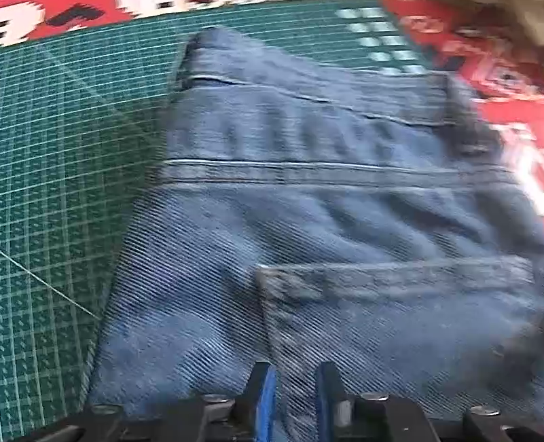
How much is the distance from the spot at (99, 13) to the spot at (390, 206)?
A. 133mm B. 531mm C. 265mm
C
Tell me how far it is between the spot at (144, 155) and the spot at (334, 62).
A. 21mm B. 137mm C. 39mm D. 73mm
B
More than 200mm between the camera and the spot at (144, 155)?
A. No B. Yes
B
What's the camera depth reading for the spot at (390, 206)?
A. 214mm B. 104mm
A
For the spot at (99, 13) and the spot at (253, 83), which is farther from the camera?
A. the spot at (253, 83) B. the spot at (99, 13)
B
